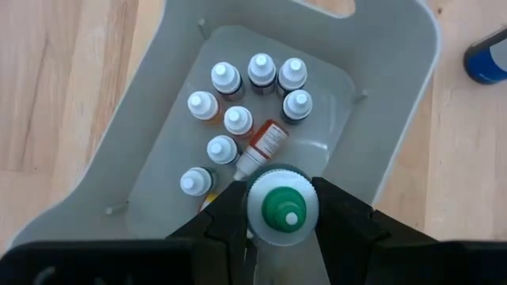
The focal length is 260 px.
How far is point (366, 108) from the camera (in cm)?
15.1
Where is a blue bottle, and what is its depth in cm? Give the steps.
Pixel: (485, 60)
Opposite edges: (485, 39), (485, 84)
Span in the image = 84 - 39 = 45 px
True span: about 3.0 cm
Distance = focal length * true span / span in the image = 260 * 3.0 / 45 = 17.3 cm
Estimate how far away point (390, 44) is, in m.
0.129
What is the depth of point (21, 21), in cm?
19.1
